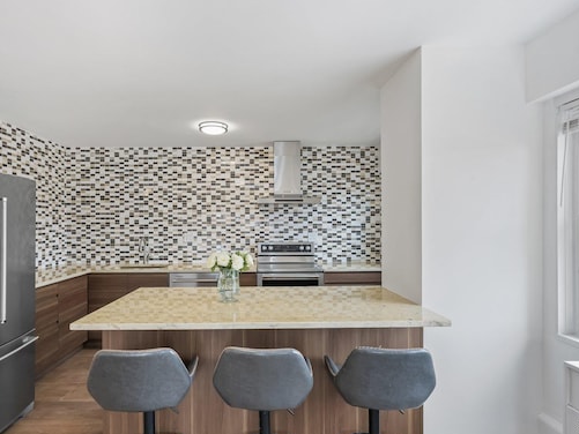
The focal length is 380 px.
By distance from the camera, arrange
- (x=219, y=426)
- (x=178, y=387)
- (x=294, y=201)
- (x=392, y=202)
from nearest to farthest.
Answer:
(x=178, y=387)
(x=219, y=426)
(x=392, y=202)
(x=294, y=201)

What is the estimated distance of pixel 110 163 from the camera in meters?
4.98

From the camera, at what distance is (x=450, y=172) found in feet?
8.22

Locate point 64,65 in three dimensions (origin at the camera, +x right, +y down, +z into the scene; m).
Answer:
(-1.46, -0.98, 2.40)

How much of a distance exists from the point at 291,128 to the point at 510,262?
257 cm

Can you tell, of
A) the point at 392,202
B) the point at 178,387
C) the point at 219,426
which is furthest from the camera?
the point at 392,202

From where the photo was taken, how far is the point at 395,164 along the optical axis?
2.87 m

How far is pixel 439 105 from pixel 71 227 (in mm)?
4624

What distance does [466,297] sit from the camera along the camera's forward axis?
8.14 ft

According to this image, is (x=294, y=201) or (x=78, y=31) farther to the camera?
(x=294, y=201)

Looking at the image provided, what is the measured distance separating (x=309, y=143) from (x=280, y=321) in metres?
3.40

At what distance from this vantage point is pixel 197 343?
7.54 feet

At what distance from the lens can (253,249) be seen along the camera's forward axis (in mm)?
5158

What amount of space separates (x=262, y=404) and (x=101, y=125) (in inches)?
133

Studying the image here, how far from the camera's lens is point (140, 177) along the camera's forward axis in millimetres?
5029

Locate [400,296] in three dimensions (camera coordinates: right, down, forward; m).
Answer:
(0.78, 0.57, 2.79)

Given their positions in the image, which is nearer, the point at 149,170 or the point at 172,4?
the point at 172,4

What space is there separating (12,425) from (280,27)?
3328 millimetres

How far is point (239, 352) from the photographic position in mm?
1798

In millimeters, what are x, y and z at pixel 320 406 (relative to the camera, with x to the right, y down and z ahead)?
(189, 1175, 2360)

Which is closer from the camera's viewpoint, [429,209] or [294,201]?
[429,209]

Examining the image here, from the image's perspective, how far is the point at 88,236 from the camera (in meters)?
4.95

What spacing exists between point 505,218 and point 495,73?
92 cm
